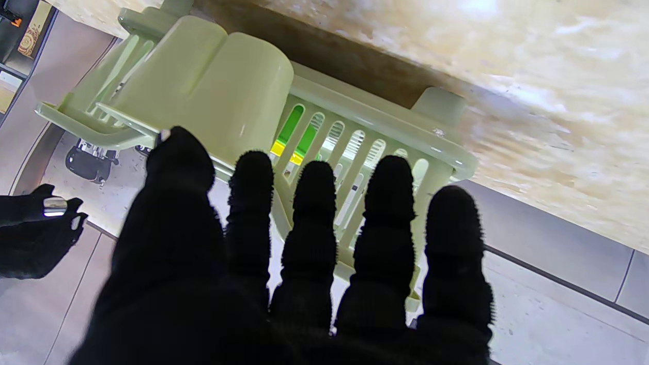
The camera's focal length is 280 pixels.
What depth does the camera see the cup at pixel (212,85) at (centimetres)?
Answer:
around 20.4 cm
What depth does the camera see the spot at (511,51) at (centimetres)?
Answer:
around 19.1 cm
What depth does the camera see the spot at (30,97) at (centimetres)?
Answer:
around 72.6 cm
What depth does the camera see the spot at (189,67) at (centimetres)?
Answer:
around 20.9 cm
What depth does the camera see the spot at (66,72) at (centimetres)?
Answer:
around 72.5 cm
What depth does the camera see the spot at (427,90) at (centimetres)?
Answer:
around 27.1 cm
